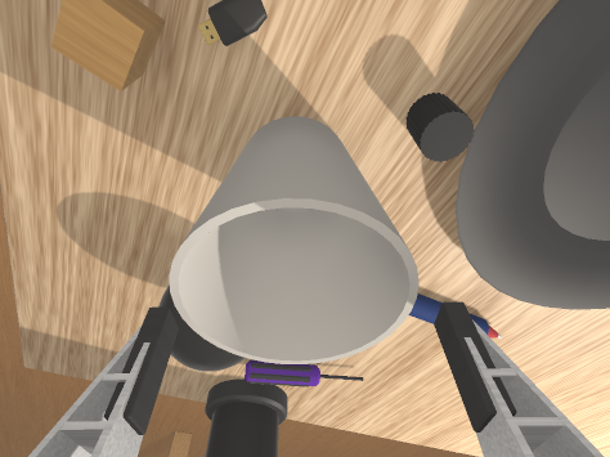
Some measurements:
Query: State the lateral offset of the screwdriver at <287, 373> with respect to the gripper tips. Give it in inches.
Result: 0.4 inches to the left
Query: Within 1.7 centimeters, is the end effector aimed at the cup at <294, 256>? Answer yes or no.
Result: no
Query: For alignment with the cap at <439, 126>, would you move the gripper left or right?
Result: right
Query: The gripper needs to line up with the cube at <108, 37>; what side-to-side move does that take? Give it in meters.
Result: 0.073 meters to the left
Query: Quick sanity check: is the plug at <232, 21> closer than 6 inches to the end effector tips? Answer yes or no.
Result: yes
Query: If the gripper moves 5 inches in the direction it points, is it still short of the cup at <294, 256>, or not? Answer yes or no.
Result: no
